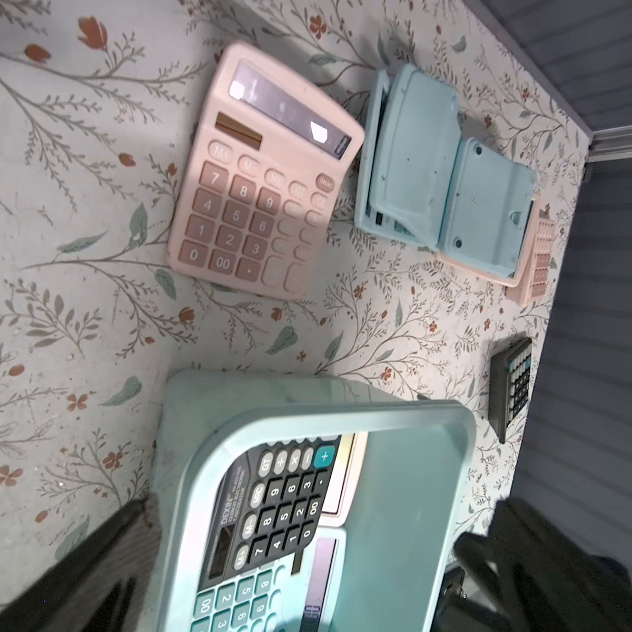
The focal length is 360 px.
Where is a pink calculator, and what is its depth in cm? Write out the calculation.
Pixel: (276, 139)
Edges: (191, 149), (334, 201)
Size in pixels = √((334 − 191)² + (201 − 149)²) = 152 px
True size ≈ 11.6 cm
Distance = focal length × true size / size in pixels = 360 × 11.6 / 152 = 27.5 cm
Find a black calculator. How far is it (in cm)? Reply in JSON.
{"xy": [269, 499], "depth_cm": 25.6}
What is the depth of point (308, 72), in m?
0.290
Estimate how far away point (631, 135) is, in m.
0.618
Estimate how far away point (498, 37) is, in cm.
42.2
